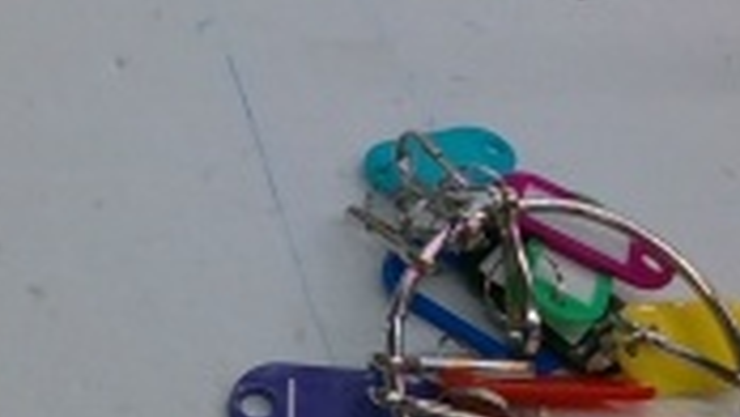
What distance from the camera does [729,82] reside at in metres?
0.33

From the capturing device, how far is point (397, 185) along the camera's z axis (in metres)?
0.24

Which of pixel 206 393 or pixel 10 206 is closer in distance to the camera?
pixel 206 393

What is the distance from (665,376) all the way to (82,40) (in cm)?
18.6

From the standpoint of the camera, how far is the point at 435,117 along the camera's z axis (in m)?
0.28

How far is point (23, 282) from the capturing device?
0.20 m

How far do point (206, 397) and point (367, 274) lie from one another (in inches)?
2.12

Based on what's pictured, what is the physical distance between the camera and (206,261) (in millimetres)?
220

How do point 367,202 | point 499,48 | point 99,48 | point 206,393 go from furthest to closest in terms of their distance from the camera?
point 499,48
point 99,48
point 367,202
point 206,393

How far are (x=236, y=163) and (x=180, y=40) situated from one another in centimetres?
5.8

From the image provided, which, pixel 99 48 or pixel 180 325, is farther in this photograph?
pixel 99 48

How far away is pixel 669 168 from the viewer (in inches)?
11.29

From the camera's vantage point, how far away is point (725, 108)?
318 millimetres

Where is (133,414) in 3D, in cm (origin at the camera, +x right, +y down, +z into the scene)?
(-4.8, 4.2, 18.7)

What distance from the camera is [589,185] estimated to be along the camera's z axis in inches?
10.73

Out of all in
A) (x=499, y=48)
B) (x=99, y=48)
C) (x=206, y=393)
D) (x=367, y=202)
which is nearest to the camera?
(x=206, y=393)

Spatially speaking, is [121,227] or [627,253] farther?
[627,253]

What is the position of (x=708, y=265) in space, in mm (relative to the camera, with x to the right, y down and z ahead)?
(92, 16, 257)

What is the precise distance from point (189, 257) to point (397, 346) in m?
0.06

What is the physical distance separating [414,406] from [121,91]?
0.425ft

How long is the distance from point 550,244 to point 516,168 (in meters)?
0.05

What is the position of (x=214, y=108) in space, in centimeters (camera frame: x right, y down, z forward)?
(-4.5, -2.9, 26.2)

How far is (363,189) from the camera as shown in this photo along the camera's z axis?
0.25 metres
